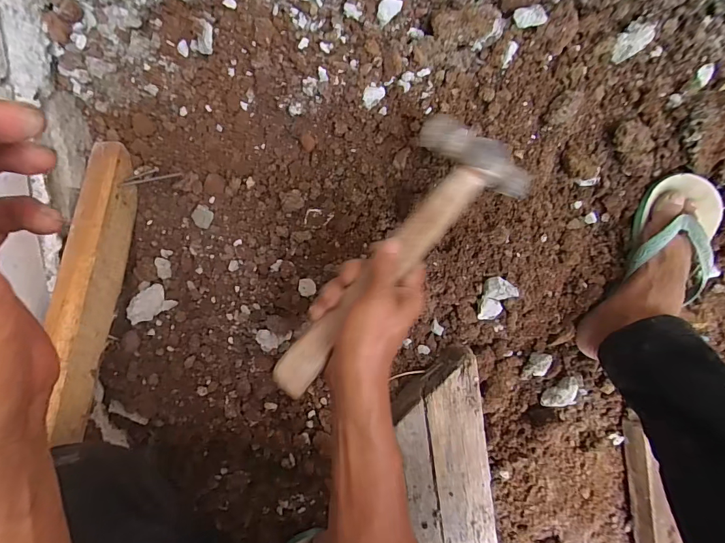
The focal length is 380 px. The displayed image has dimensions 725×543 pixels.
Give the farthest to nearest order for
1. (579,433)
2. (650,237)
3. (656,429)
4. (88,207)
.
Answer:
1. (579,433)
2. (650,237)
3. (88,207)
4. (656,429)

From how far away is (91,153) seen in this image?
46.2 cm

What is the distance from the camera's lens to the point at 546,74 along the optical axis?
1.468 feet

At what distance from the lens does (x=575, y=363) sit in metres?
0.561

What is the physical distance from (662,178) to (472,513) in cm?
49.6

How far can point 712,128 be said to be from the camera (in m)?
0.452

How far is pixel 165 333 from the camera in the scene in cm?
47.6

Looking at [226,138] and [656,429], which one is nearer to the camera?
[656,429]

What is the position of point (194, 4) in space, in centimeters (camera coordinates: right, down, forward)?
(-18.4, -29.5, 42.0)

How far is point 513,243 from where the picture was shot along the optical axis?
45.7cm

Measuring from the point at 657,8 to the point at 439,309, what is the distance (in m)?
0.430

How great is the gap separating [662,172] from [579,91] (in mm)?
163

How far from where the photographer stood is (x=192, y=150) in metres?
0.493

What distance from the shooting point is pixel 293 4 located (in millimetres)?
411

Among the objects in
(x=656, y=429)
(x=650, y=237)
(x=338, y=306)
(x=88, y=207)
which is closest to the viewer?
(x=338, y=306)

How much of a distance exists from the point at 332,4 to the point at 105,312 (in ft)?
1.353

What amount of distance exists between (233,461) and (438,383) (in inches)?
10.93

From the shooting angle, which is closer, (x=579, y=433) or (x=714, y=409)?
(x=714, y=409)

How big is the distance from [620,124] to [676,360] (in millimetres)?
281

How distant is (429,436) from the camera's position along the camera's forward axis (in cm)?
46.0

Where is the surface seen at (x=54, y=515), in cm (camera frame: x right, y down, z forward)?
(-15.1, 12.0, 18.7)

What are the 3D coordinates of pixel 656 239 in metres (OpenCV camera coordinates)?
(0.367, -0.040, 0.476)

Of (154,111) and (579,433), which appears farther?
(579,433)
